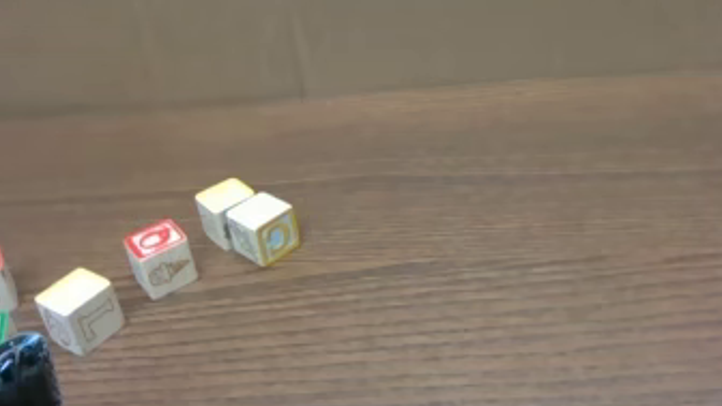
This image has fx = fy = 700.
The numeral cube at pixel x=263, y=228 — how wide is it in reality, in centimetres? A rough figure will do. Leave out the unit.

4

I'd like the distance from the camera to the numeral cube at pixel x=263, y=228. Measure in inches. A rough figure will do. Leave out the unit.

16

